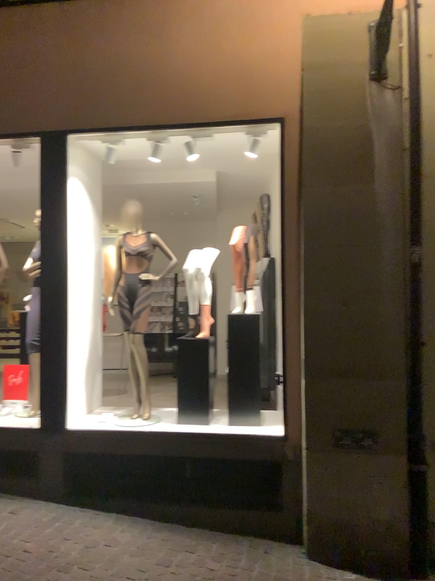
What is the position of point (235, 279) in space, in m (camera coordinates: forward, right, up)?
(4.11, 0.16, 0.04)

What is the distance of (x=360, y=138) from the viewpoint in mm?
3516

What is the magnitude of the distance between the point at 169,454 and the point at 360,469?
1.42m

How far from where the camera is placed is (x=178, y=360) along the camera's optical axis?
3.95 meters

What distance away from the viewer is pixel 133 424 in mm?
3824

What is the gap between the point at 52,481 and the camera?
12.5ft

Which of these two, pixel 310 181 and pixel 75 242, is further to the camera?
pixel 75 242

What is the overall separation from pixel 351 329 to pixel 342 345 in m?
0.13

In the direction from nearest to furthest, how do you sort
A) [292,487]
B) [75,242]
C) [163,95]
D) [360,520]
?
1. [360,520]
2. [292,487]
3. [163,95]
4. [75,242]

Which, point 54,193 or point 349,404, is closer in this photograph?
point 349,404

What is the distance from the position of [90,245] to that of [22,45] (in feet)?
5.66

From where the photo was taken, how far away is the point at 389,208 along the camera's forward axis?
11.3ft

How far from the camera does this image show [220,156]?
4539mm

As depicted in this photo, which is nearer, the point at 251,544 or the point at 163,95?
the point at 251,544

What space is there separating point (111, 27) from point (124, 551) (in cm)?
388

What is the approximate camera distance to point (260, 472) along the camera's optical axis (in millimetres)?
3785

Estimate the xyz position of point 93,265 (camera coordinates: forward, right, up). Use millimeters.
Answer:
(4492, -1155, 174)

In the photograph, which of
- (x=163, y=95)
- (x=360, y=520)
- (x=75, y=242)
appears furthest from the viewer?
(x=75, y=242)

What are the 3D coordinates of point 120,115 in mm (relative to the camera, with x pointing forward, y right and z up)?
(3830, -768, 1338)

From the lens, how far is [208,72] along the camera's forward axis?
3730 mm

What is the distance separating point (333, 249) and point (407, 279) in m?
0.56

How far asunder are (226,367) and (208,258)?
939 mm

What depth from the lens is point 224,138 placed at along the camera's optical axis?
3879mm
